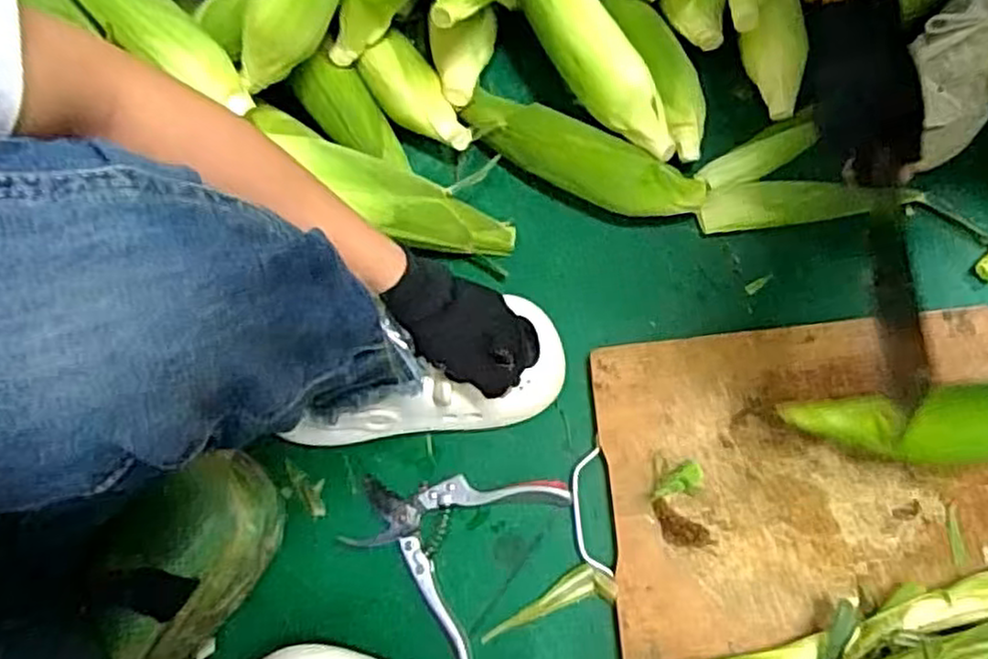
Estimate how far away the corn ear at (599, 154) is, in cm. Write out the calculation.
Endpoints: (467, 108), (695, 213)
Physical span ≈ 24.1 cm
Span in pixels = √((695 − 467)² + (213 − 108)²) = 251 px
Focal length ≈ 730 px
Depth = focal length × physical span ÷ span in pixels = 730 × 24.1 ÷ 251 = 70.1 cm
